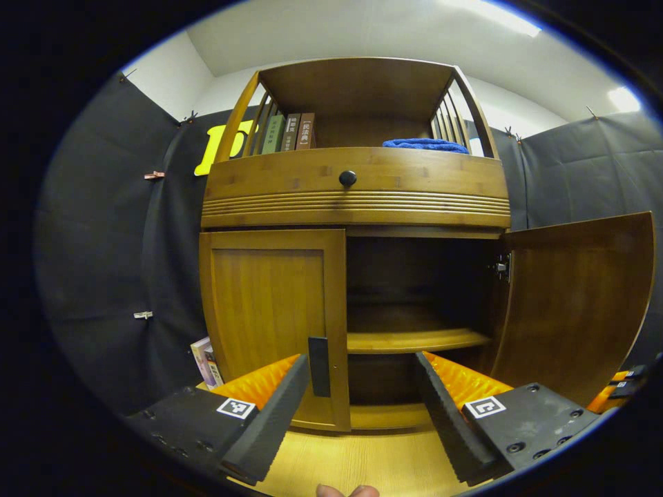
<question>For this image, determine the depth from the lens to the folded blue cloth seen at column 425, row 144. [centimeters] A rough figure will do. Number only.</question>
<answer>40</answer>
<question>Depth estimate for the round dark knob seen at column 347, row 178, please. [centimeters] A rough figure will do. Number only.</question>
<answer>32</answer>
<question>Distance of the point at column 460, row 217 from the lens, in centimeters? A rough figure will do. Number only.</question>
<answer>31</answer>
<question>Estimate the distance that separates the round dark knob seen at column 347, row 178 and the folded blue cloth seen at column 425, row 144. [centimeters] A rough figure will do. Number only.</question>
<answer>24</answer>
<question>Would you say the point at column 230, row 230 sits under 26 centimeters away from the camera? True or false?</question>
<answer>False</answer>
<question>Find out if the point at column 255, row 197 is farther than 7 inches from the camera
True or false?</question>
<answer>True</answer>
